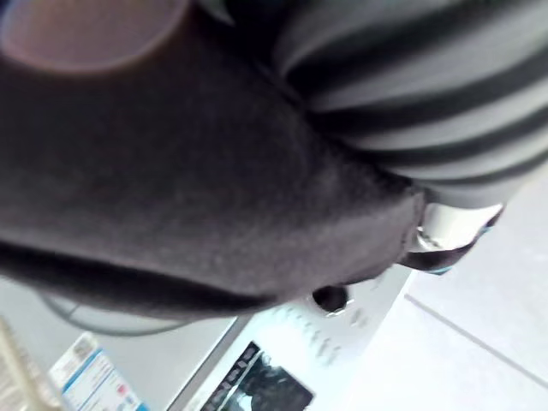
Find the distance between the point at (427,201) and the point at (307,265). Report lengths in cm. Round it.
around 4 cm
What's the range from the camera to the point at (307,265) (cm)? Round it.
around 8 cm
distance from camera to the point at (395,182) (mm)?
around 73 mm
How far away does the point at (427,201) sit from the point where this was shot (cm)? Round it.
around 8 cm
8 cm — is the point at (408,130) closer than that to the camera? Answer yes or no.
yes
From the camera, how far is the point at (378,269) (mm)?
around 93 mm
